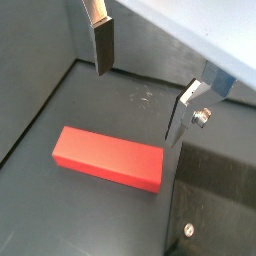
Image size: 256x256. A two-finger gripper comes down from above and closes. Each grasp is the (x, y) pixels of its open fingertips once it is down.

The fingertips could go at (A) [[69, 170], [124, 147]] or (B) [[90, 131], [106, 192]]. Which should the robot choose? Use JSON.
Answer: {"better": "B", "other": "too_narrow"}

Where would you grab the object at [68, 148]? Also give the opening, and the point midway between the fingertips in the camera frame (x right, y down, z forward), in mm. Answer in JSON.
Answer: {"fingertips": [[101, 132], [118, 197]], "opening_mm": 87, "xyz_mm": [-24, 36, 231]}

